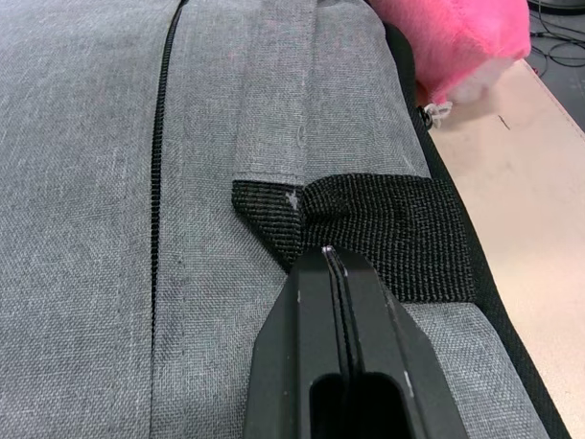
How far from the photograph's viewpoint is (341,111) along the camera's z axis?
0.413 feet

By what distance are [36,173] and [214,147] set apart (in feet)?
0.167

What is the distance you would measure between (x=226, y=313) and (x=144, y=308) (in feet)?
0.066

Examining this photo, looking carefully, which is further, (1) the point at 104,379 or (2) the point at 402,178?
(2) the point at 402,178

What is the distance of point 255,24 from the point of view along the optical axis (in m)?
0.140

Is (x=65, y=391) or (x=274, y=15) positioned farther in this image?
(x=274, y=15)

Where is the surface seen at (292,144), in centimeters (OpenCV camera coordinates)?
(0.0, -2.2, 11.4)

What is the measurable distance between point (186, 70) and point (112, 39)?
0.116 feet

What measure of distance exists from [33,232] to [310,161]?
0.078 meters

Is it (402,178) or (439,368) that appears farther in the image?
(402,178)

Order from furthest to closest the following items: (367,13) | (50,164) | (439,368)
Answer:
(367,13)
(50,164)
(439,368)

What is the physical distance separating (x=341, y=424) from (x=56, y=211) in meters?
0.091

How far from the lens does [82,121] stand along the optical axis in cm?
11.6

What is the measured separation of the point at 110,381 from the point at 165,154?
0.202 feet

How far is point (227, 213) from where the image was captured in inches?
4.14

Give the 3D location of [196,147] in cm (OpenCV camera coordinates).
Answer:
(-2.9, -2.1, 11.2)

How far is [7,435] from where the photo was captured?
7.5 centimetres

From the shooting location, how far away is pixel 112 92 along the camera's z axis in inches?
4.83

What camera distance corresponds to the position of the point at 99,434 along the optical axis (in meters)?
0.074

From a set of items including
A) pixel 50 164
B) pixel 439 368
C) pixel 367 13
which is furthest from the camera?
pixel 367 13

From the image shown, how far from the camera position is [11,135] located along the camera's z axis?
0.114m

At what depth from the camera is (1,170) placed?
0.108 metres

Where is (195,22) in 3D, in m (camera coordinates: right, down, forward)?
(-0.037, -0.074, 0.142)
